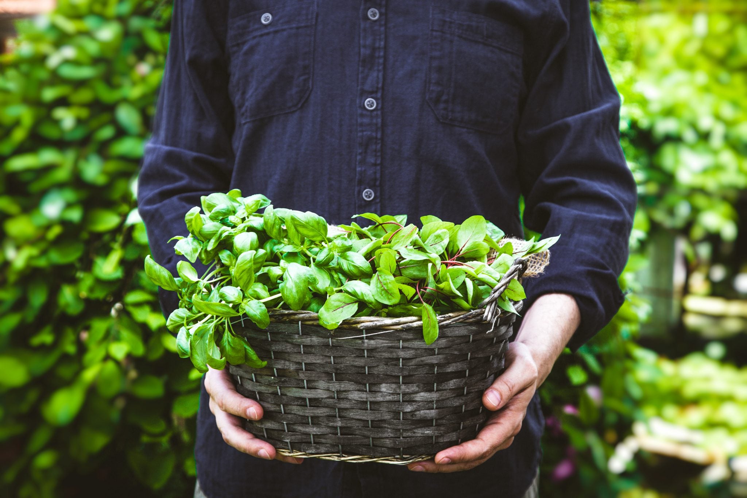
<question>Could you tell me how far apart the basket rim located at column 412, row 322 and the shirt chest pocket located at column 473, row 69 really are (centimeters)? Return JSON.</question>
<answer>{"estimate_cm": 42.6}</answer>
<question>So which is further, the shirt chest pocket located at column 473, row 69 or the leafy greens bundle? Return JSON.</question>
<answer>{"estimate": "shirt chest pocket"}</answer>
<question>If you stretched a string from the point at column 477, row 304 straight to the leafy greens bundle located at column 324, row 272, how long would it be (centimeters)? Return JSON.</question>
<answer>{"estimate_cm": 15.4}</answer>
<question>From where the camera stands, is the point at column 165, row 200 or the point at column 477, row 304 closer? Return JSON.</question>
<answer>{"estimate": "point at column 477, row 304"}</answer>
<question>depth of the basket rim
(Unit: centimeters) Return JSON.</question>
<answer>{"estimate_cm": 78.1}</answer>
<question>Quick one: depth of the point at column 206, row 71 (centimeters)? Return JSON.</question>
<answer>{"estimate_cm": 113.7}</answer>
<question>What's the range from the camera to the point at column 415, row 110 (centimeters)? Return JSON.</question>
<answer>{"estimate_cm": 105.3}</answer>
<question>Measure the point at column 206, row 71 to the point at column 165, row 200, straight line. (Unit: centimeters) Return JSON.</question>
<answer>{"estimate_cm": 19.2}</answer>
